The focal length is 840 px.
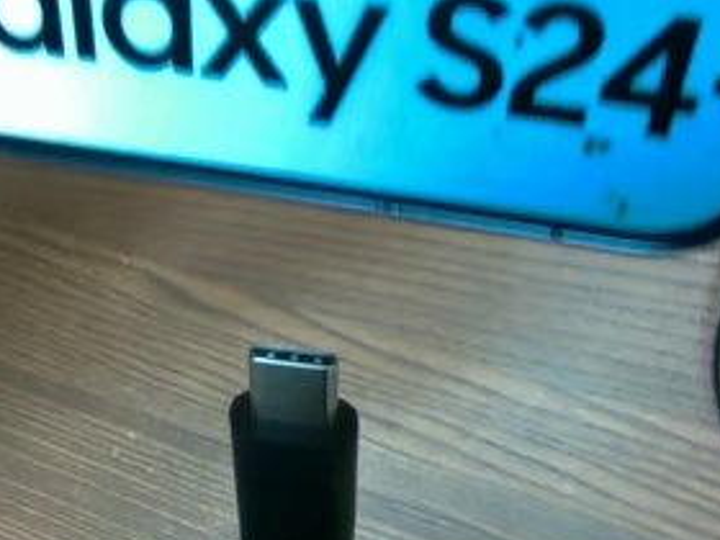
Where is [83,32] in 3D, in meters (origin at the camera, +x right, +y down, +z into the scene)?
(-0.021, -0.018, 0.062)

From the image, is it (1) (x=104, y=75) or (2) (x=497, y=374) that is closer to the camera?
(1) (x=104, y=75)

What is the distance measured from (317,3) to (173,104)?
1.4 centimetres

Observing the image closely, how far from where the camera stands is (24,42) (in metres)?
0.063

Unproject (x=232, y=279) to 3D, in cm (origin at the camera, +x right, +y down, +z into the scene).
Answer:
(-6.4, 0.5, 41.6)

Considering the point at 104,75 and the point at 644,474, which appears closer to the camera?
the point at 104,75

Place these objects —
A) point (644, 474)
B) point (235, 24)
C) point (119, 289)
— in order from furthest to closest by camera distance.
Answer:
point (119, 289)
point (644, 474)
point (235, 24)

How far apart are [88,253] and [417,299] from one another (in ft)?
0.561

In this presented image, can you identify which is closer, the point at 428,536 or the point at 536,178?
the point at 536,178

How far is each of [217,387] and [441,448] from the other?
0.111 m

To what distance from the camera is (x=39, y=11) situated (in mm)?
62

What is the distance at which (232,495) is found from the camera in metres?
0.392

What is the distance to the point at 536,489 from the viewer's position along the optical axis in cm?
38.1

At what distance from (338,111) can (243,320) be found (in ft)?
1.158

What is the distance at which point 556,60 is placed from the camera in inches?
2.44

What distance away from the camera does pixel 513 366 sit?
15.56 inches

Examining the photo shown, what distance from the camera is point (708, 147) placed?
0.065 metres

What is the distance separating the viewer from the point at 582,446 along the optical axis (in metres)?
0.384

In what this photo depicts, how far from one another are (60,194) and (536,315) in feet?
0.826

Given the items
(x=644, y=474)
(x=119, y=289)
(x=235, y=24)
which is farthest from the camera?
(x=119, y=289)

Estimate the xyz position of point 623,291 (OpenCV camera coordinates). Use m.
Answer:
(0.123, 0.011, 0.399)

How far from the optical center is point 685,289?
0.397 metres

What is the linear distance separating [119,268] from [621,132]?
0.386 m
